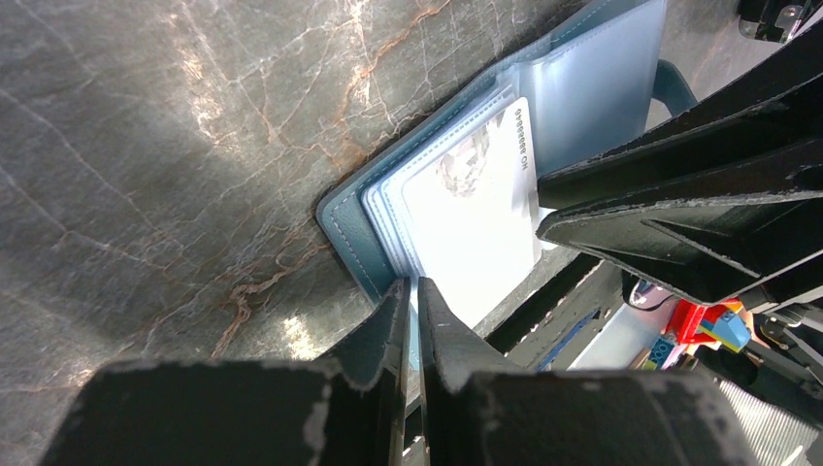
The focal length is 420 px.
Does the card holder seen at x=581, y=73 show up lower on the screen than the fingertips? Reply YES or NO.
NO.
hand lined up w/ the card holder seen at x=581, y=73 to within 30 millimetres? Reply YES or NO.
NO.
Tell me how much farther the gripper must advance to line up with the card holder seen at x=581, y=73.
2.4 inches.
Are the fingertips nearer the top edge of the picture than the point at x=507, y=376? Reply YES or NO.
YES.
